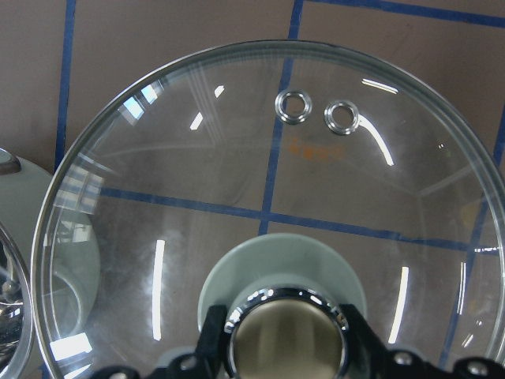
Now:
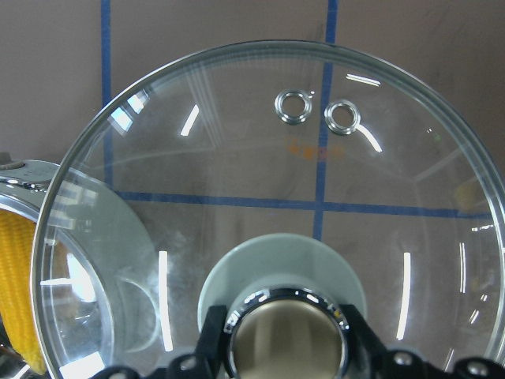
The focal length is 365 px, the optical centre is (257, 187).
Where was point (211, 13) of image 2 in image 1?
[176, 14]
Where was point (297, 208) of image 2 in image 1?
[243, 216]
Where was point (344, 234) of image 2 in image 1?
hidden
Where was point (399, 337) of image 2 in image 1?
hidden
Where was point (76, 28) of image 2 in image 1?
[41, 14]
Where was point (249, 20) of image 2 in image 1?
[212, 26]
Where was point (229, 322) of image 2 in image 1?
moved
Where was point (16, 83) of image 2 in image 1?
out of view
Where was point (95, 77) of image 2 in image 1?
[55, 65]
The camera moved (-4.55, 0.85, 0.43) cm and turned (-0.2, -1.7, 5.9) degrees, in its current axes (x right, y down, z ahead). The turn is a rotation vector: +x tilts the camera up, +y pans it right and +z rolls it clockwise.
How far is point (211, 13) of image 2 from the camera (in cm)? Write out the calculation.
Same point in image 1: (176, 14)
Lens distortion: small
Corrected for the turn = (176, 14) rotated by (0.2, 1.7, -5.9) degrees = (170, 22)
Disparity in x = 170 − 211 = -41 px
Pixels from centre = 170 − 257 = -87 px
Depth = (focal length × move right − pixels from centre × move ahead) / disparity = (365 × (-4.55) − (-87) × 0.43) / (-41) = (-1660.75 − (-37.41)) / (-41) = -1623.34 / (-41) = 39.6 cm
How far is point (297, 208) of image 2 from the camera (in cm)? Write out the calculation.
Same point in image 1: (243, 216)
Lens distortion: small
Corrected for the turn = (243, 216) rotated by (0.2, 1.7, -5.9) degrees = (257, 215)
Disparity in x = 257 − 297 = -40 px
Pixels from centre = 257 − 257 = 0 px
Depth = (focal length × move right − pixels from centre × move ahead) / disparity = (365 × (-4.55) − 0 × 0.43) / (-40) = (-1660.75 − 0) / (-40) = -1660.75 / (-40) = 41.5 cm
